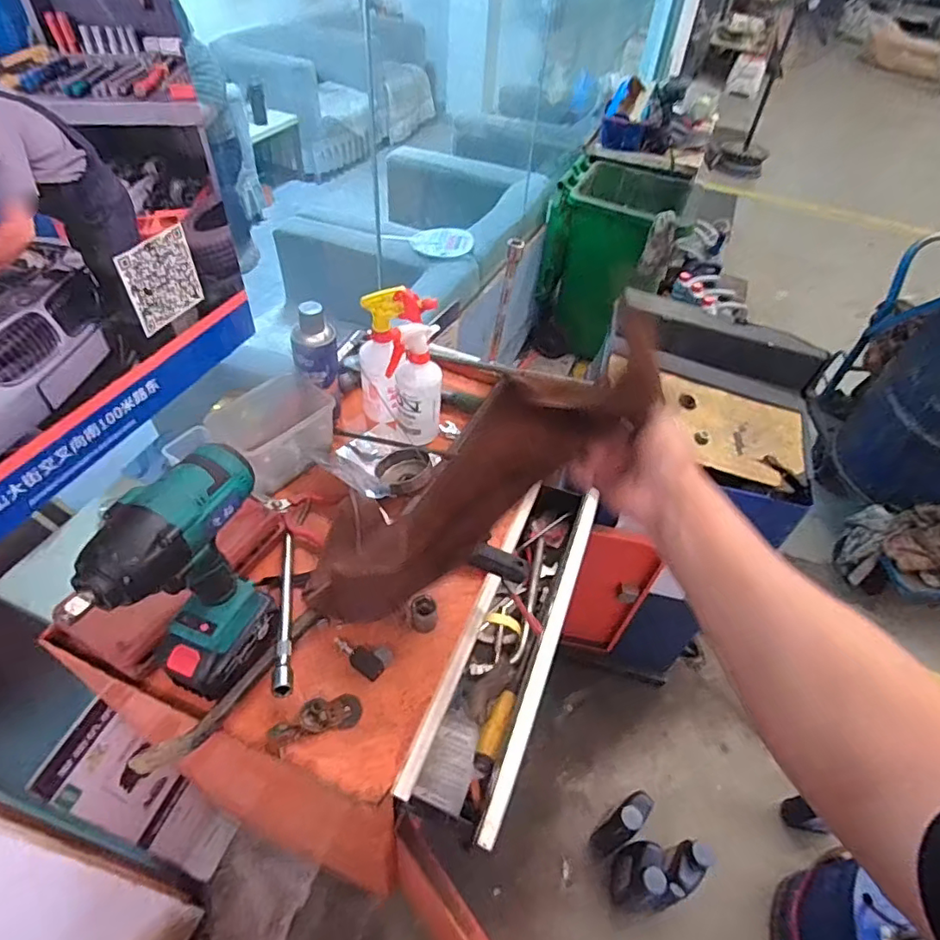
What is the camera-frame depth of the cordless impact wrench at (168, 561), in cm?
53.8
